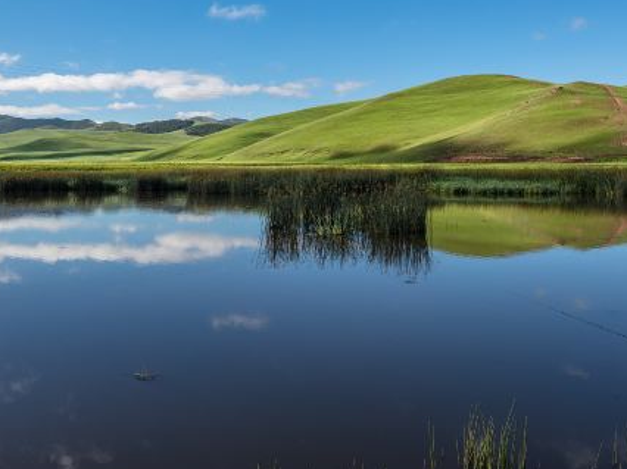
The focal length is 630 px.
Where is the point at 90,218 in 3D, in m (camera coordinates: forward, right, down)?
(34.86, -12.87, -0.92)

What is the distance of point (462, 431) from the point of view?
8992 mm

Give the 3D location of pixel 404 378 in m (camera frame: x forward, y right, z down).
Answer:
(11.04, 1.50, 2.44)

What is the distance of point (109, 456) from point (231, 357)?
4.19 metres

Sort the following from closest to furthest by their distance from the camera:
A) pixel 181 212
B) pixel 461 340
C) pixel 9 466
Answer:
1. pixel 9 466
2. pixel 461 340
3. pixel 181 212

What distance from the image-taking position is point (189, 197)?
162 ft

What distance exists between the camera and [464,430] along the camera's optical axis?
356 inches

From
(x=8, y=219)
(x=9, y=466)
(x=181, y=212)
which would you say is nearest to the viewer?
(x=9, y=466)

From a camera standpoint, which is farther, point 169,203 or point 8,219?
point 169,203

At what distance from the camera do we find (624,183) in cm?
4455

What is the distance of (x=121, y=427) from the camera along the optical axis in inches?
345

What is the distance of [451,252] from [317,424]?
15609 millimetres

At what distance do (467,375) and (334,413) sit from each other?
2.97 m

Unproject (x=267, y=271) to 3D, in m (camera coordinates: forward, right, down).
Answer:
(20.32, -1.55, 1.18)

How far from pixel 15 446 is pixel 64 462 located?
89 cm

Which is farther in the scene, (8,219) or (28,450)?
(8,219)

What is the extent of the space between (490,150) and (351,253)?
58374 millimetres

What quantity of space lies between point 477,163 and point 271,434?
6622 cm

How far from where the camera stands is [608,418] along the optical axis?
965 centimetres

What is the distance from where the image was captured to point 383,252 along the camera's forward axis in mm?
23652

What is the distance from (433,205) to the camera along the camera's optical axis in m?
42.3

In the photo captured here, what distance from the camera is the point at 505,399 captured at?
10.2 m

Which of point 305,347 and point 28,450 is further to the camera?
point 305,347
